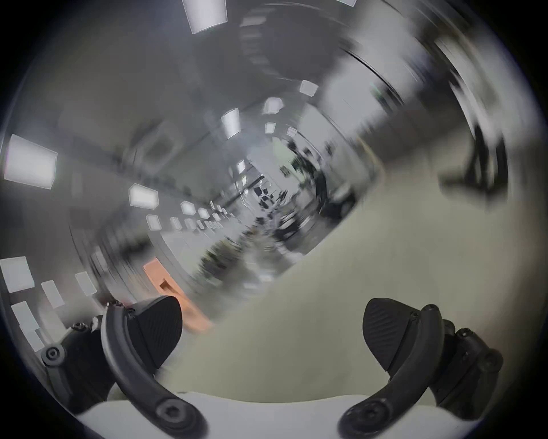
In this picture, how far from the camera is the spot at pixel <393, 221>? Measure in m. Around 0.554 m
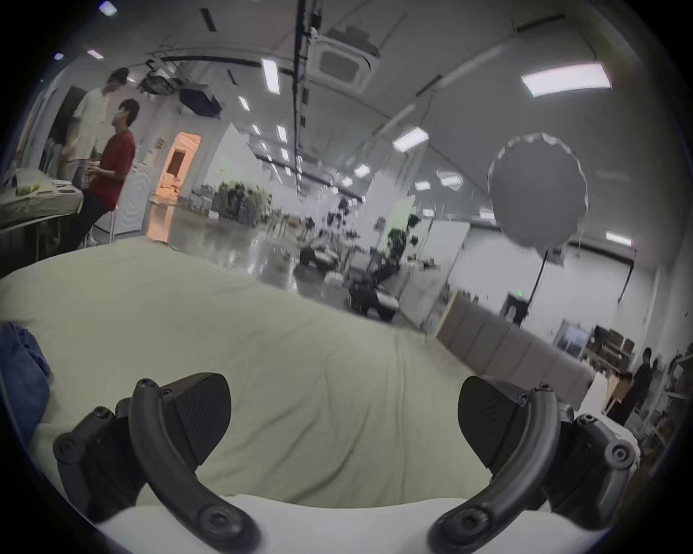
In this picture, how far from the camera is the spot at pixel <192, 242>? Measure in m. Around 2.485 m
